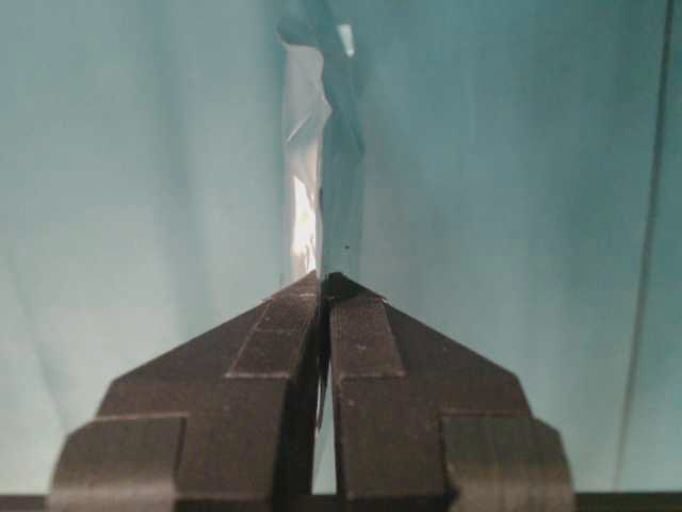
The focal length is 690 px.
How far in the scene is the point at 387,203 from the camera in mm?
350

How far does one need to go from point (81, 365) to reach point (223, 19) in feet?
0.674

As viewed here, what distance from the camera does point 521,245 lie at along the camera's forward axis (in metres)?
0.364

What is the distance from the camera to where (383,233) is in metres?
0.358

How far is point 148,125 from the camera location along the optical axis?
1.077 ft

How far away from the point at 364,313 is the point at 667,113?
278 millimetres

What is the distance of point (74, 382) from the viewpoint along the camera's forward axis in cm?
39.3

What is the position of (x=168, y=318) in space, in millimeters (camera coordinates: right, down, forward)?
(-90, 28, 372)

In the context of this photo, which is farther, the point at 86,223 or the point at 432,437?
the point at 86,223

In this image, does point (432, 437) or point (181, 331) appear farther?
point (181, 331)

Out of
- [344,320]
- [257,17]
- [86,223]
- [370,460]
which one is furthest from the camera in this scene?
[86,223]

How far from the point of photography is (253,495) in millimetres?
79

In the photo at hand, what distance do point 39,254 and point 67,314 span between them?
0.119 ft

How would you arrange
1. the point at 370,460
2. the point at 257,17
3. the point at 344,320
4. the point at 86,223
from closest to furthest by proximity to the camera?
1. the point at 370,460
2. the point at 344,320
3. the point at 257,17
4. the point at 86,223

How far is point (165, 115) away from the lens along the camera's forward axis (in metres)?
0.327

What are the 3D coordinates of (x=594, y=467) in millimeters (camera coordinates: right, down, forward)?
(162, 127, 436)

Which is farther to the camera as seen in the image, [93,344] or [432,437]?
[93,344]

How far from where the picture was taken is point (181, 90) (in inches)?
12.67

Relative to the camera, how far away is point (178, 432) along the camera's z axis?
80mm

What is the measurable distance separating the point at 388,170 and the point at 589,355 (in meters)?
0.164

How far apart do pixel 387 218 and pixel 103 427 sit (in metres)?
0.282

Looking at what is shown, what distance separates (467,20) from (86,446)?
282mm

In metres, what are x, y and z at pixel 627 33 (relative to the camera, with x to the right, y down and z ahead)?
(0.133, -0.107, 0.318)
